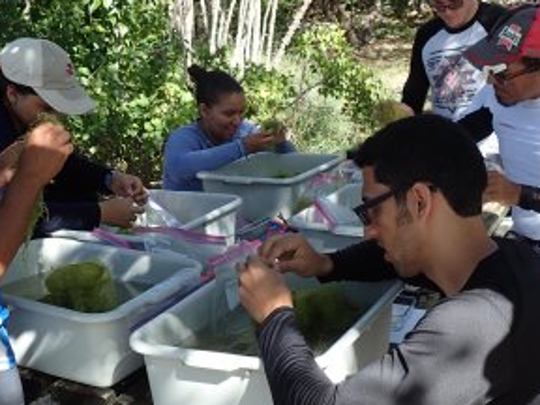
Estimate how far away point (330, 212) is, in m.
2.912
